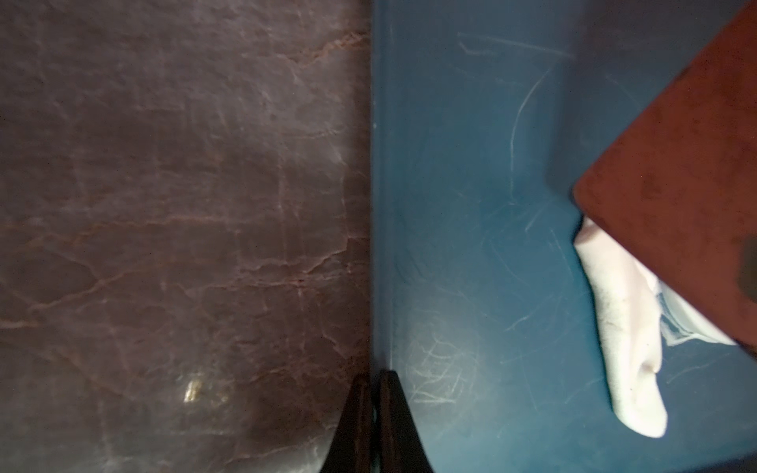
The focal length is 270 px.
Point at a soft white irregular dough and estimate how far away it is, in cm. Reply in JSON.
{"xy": [624, 284], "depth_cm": 10.6}
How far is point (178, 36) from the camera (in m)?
0.083
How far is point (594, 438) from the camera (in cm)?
11.7
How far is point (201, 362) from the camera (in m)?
0.088
